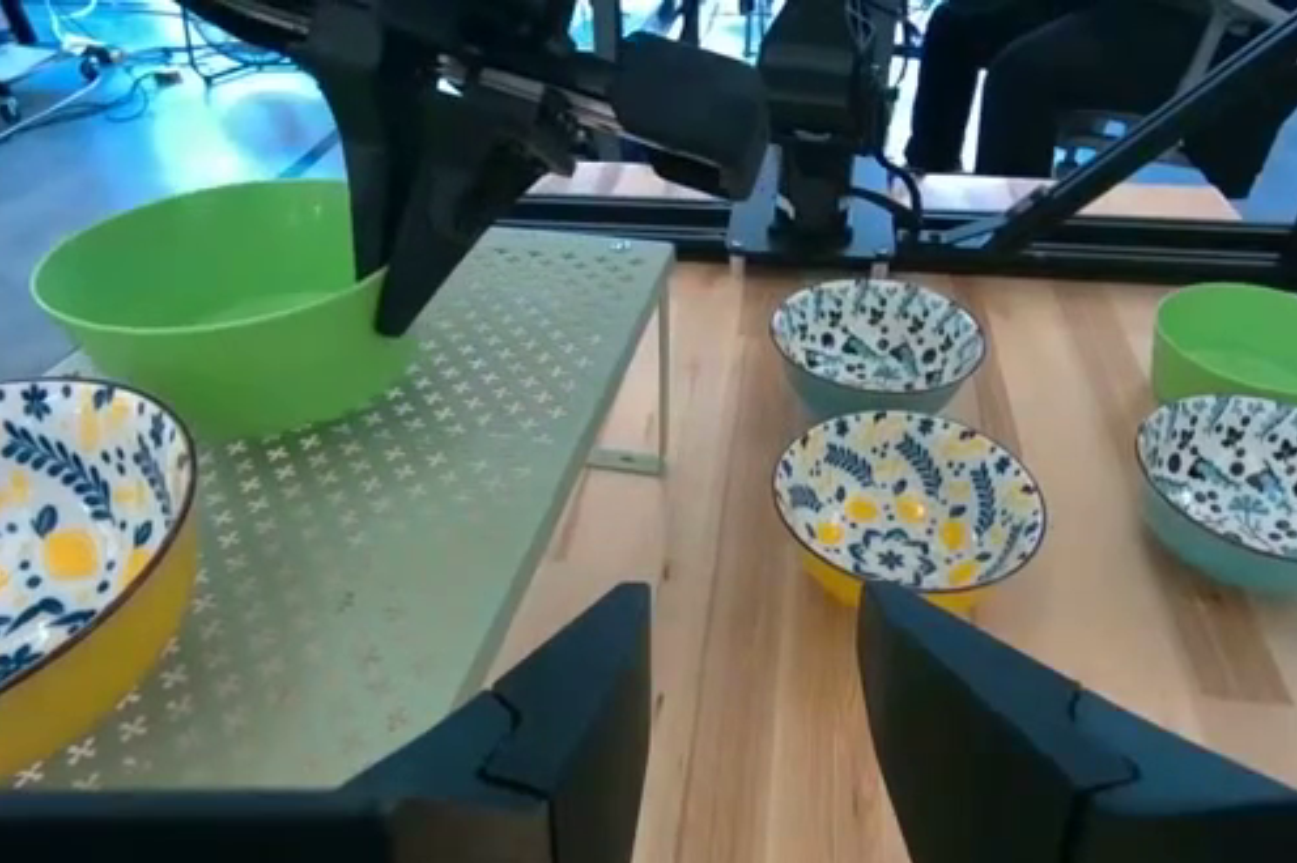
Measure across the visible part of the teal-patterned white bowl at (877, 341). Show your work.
Actual size ≈ 11.6 cm
Edges: (781, 351), (985, 341)
Apparent size = √((985 - 781)² + (351 - 341)²) = 204 px
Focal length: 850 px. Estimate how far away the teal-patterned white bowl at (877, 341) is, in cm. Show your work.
Depth = focal length · actual size / apparent size = 850 · 11.6 / 204 = 48.3 cm
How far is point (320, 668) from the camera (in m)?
0.221
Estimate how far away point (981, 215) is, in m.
0.668
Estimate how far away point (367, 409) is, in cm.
30.4
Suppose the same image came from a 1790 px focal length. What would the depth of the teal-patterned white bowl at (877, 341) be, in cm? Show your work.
Depth = focal length · actual size / apparent size = 1790 · 11.6 / 204 = 101.8 cm
